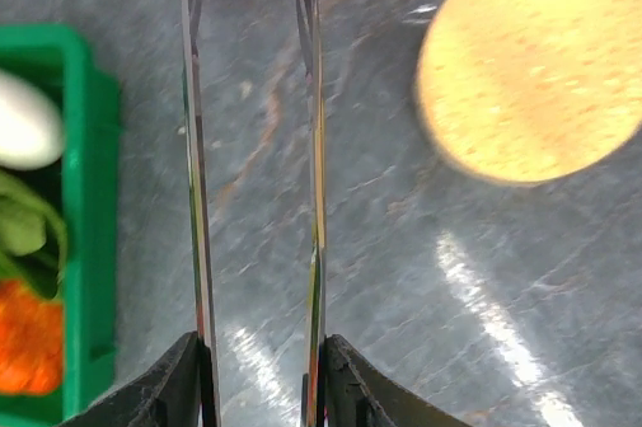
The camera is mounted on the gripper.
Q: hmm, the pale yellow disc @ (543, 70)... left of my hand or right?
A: Right, I think.
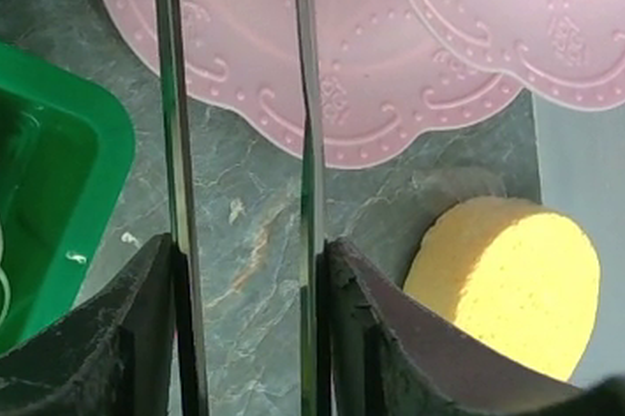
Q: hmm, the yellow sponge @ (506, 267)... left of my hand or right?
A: Right, I think.
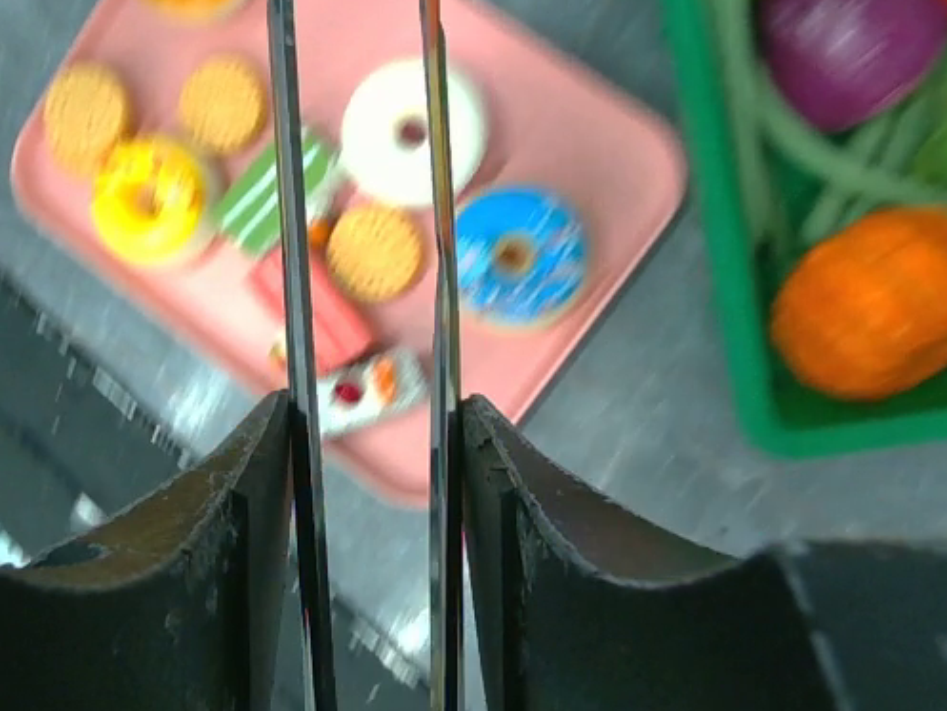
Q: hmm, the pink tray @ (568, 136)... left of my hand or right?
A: Right, I think.
